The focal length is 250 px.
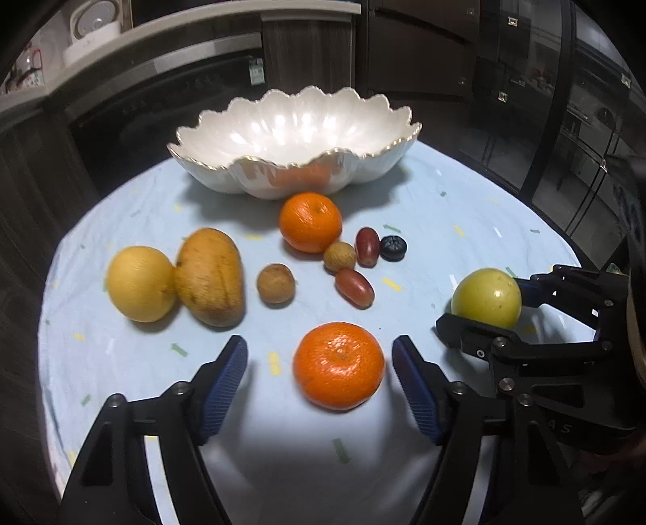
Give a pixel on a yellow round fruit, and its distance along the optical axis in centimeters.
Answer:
[140,283], 12.3 centimeters

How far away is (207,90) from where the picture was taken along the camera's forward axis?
0.49 m

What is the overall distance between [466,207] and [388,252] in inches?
4.93

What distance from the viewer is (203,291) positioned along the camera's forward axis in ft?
0.45

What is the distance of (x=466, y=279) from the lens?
0.13 m

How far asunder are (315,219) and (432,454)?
16.6 centimetres

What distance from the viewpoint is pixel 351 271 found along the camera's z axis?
0.534ft

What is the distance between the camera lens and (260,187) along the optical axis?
182 millimetres

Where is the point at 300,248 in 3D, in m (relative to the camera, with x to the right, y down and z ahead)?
(-0.014, -0.018, 0.177)

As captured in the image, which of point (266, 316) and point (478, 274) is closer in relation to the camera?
point (478, 274)

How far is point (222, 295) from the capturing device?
142mm

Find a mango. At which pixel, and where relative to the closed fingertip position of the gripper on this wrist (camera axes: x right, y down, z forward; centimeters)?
(210, 278), offset (-6.7, -3.2, 1.1)

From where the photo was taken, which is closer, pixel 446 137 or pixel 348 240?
pixel 348 240

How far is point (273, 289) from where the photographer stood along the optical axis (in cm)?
15.1

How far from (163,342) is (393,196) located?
0.24 metres

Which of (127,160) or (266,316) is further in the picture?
(127,160)

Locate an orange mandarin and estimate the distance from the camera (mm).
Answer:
(338, 365), 104 mm

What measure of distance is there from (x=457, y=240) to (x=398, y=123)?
0.550ft

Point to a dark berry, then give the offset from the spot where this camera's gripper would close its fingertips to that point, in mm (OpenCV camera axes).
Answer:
(393,247), offset (55, -54, 48)

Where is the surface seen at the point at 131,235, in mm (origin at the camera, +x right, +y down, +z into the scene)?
(-207, -42, 213)

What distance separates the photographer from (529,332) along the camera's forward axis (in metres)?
0.13

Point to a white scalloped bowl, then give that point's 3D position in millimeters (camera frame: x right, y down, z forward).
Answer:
(294, 133), at (-39, -213, 333)
